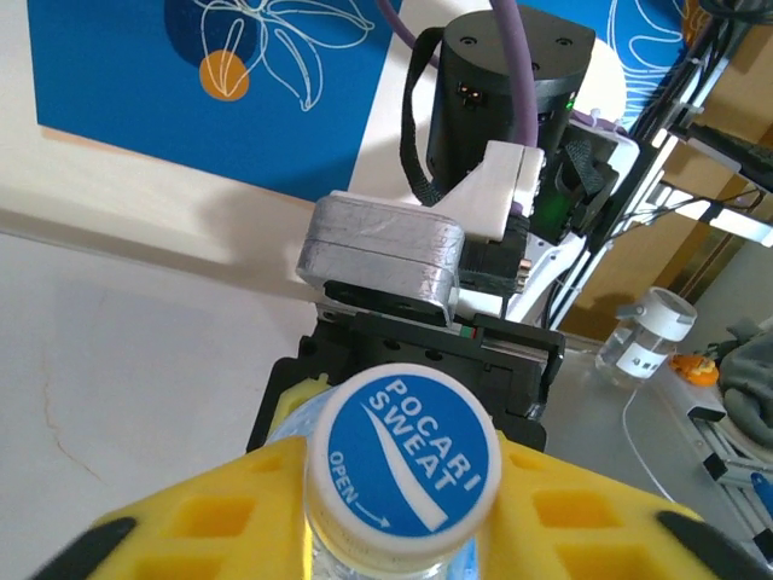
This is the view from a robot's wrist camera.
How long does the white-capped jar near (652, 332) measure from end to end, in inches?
approx. 6.4 inches
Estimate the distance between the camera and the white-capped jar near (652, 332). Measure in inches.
approx. 27.5 inches
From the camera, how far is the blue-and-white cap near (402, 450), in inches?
approx. 2.8 inches
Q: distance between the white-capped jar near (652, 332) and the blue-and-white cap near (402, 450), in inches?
approx. 29.2 inches
